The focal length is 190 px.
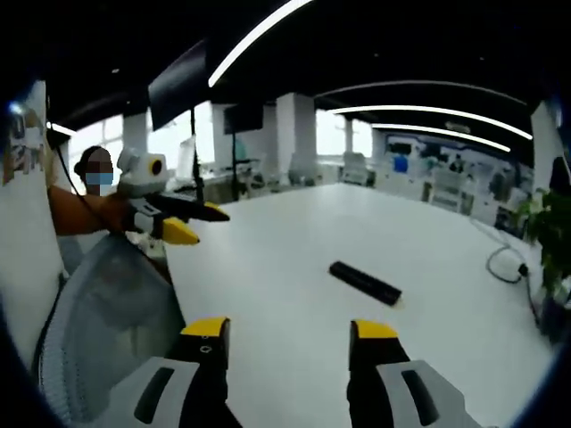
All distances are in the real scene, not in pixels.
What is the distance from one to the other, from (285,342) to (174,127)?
408.1 centimetres

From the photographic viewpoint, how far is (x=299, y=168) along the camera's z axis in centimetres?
257.5

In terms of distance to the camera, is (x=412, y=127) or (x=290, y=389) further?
(x=412, y=127)

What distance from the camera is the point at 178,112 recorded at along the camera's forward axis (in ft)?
2.320

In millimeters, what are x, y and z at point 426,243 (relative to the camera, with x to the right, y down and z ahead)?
(408, 46, 439)

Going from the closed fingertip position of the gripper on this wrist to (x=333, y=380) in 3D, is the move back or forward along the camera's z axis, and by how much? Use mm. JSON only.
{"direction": "forward", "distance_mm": 33}

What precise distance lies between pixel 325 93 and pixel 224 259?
188.62 inches

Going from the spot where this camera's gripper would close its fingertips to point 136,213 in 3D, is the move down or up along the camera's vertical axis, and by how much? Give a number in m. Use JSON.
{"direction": "up", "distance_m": 0.074}

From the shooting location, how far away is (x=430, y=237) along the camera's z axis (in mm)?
471

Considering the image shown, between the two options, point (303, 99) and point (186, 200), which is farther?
point (303, 99)

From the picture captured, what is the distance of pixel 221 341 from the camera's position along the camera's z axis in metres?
0.078

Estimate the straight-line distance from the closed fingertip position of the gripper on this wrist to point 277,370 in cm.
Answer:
12.5

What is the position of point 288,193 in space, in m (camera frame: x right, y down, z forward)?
(0.008, -0.181, 0.987)

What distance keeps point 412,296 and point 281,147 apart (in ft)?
14.280

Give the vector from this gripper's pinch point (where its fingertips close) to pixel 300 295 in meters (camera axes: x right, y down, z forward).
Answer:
(0.011, 0.059, 0.176)

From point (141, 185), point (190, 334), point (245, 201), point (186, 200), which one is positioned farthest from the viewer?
point (245, 201)

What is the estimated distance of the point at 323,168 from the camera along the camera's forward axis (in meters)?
3.299

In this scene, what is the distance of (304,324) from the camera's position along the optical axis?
24.7 centimetres

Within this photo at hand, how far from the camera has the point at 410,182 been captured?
220.7cm

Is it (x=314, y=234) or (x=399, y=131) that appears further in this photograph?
(x=399, y=131)

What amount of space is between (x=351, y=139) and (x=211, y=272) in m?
5.266

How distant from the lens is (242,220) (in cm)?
63.8

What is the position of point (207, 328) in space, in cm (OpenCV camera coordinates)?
(-4.4, 5.5, 8.7)

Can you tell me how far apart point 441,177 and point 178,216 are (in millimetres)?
2823

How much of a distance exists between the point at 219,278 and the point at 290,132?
412.0 cm

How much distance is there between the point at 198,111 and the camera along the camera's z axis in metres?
3.081

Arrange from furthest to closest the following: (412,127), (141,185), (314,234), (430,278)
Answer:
(412,127)
(314,234)
(430,278)
(141,185)
